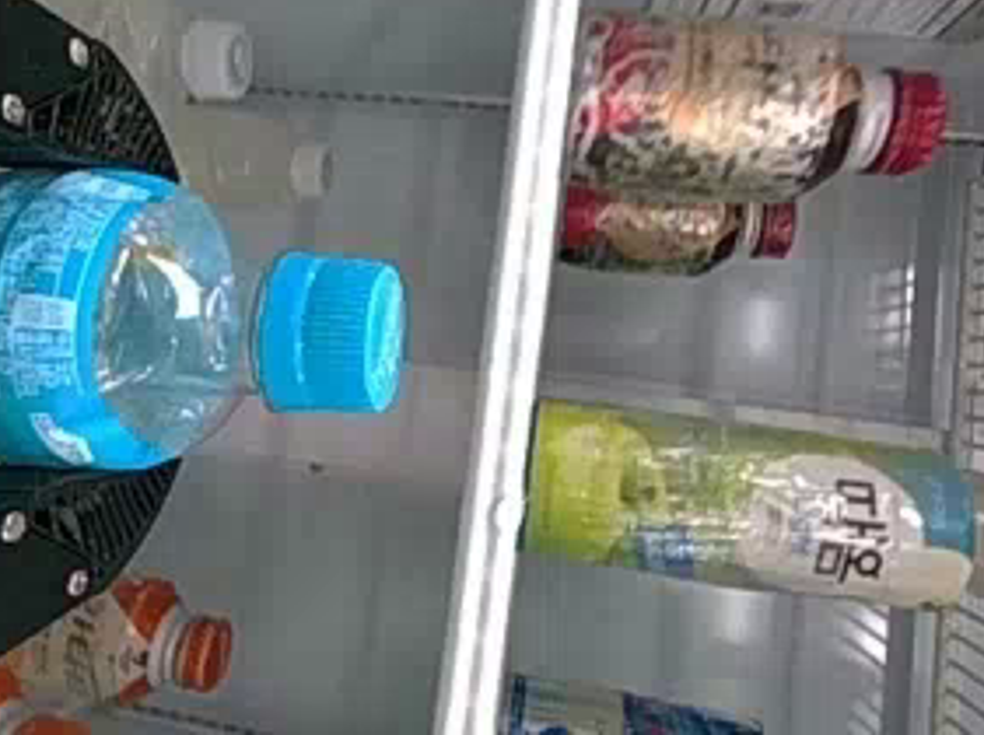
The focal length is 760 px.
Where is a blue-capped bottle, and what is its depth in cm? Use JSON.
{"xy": [33, 320], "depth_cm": 12.8}
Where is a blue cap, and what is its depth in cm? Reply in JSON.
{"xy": [334, 323], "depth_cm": 14.3}
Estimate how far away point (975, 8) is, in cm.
34.9
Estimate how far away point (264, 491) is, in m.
0.573
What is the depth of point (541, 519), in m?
0.259
